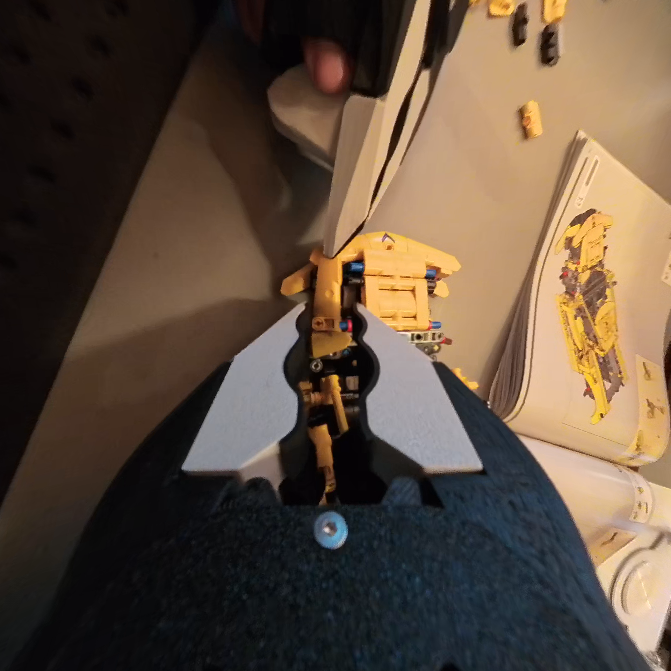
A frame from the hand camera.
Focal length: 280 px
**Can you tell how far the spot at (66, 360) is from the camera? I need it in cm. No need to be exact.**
15 cm from the camera.

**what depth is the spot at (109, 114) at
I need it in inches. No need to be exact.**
Somewhere near 5 in.

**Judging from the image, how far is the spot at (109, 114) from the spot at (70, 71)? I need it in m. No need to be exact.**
About 0.02 m.

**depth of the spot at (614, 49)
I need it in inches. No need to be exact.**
It's about 10 in away.

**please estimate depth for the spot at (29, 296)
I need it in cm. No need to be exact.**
Around 13 cm.

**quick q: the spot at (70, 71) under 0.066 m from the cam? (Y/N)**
N.

